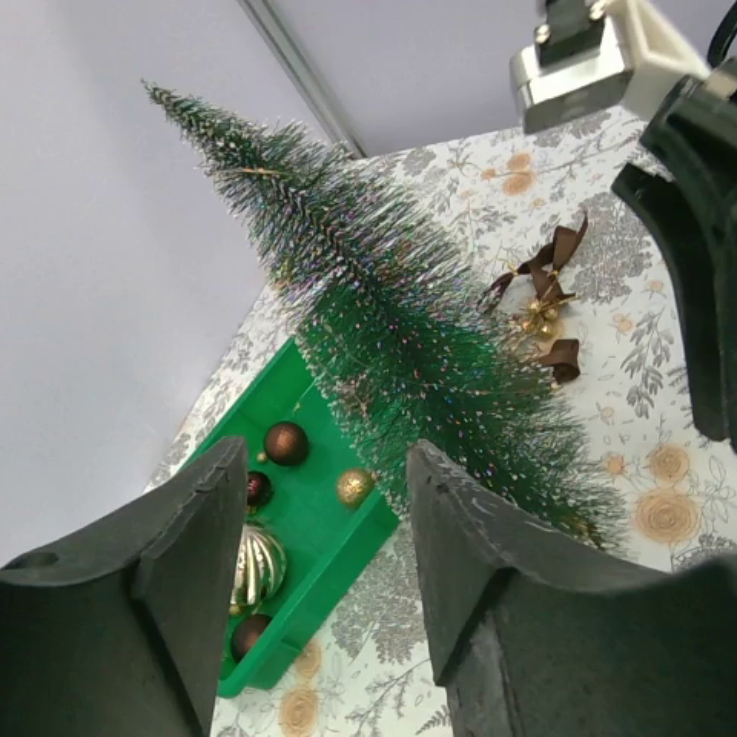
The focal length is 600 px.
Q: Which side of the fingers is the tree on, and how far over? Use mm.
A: 22 mm to the right
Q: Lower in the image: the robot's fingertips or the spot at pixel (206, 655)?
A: the spot at pixel (206, 655)
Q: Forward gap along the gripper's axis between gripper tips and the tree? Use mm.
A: 134 mm
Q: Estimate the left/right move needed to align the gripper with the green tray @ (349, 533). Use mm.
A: 15 mm to the right
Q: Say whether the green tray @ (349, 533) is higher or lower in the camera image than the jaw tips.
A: lower
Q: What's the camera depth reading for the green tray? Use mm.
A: 489 mm
